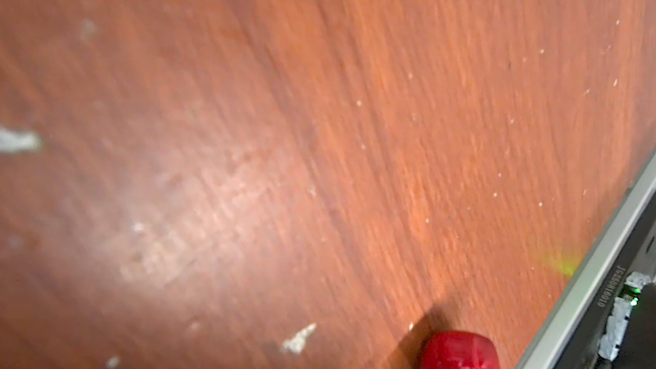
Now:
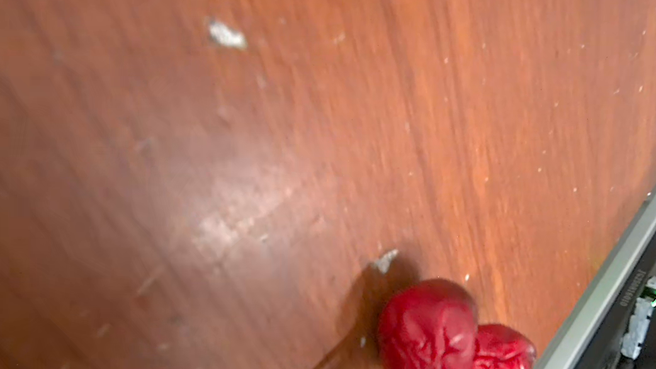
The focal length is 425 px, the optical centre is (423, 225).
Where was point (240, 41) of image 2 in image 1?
[32, 141]
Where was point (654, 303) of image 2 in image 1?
[633, 302]
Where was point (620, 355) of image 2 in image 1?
[597, 357]
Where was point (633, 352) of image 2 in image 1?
[611, 354]
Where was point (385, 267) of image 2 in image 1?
[300, 347]
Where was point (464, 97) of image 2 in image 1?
[388, 138]
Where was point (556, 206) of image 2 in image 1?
[517, 226]
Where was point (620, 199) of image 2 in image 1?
[594, 201]
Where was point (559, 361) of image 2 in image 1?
out of view
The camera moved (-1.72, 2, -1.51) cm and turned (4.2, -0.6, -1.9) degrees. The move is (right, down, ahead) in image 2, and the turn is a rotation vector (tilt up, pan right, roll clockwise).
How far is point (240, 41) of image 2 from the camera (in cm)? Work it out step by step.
In image 1: (32, 141)
Lens distortion: small, but non-square pixels can throw off triangulation
Depth by eye ~ 6.7 cm
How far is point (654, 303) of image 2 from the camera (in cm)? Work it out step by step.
In image 1: (633, 302)
Lens distortion: small
Without the rotation = (633, 302) rotated by (-4.2, 0.6, 1.9) degrees = (639, 342)
Shift in y = 342 - 303 = 39 px
Pixels from centre = 342 - 225 = 117 px
Depth = (focal length * move down - pixels from centre * move ahead) / shift = (425 * 2 - 117 * (-1.51)) / 39 = (850 - (-176.67)) / 39 = 1026.67 / 39 = 26.3 cm
